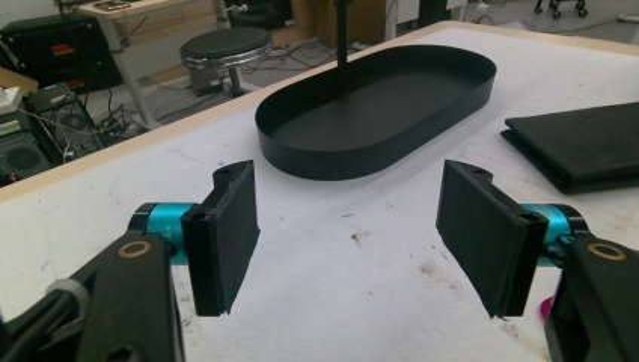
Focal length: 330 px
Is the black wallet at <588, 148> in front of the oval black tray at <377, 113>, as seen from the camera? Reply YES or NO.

YES.

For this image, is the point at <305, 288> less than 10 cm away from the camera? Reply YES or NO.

NO.

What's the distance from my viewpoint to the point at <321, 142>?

That's 32.6 cm.

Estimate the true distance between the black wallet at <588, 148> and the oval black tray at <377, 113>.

~19.1 cm

